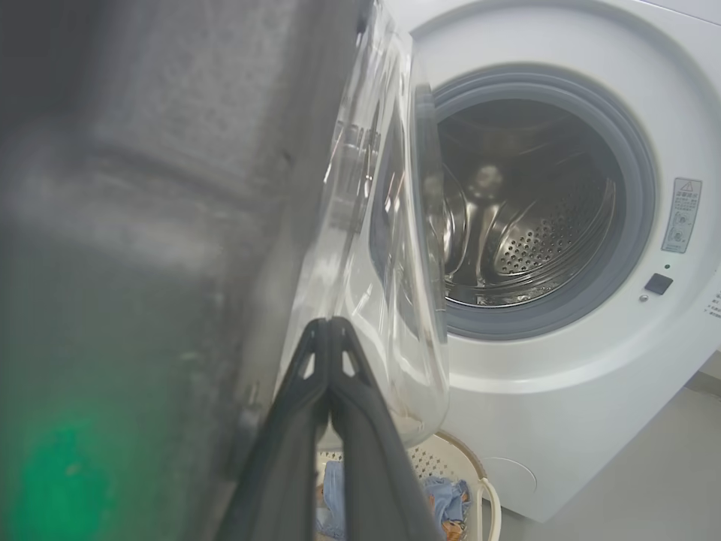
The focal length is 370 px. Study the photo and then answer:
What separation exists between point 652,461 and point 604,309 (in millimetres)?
637

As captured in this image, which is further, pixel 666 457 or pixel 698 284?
pixel 666 457

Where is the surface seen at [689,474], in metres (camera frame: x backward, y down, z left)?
(-0.835, 0.451, -0.726)

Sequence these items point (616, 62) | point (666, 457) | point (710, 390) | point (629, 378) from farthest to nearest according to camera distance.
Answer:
point (710, 390) → point (666, 457) → point (629, 378) → point (616, 62)

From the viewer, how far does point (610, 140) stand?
1.262ft

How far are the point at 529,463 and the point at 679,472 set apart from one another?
1.782 feet

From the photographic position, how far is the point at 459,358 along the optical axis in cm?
54.6

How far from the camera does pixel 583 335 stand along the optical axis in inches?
18.98

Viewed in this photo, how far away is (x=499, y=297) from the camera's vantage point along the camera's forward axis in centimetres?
51.7

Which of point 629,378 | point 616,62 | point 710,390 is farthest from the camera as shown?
point 710,390

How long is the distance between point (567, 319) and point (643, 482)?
22.87 inches

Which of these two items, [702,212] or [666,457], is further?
[666,457]

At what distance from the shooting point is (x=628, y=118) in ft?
1.226

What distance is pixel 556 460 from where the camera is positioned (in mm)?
550

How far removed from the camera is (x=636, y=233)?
414mm

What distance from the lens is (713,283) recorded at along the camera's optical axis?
40.2 centimetres

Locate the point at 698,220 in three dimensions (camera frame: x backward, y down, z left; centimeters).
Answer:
(-39.4, -5.2, -35.3)

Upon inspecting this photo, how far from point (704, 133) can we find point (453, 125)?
0.238 metres

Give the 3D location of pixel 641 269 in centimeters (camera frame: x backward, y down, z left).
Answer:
(-43.1, -0.1, -31.8)

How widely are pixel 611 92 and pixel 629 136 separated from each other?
0.048 m

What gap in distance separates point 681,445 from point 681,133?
2.973 feet

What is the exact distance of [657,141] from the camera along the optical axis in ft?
1.232

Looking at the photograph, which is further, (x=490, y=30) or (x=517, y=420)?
(x=517, y=420)
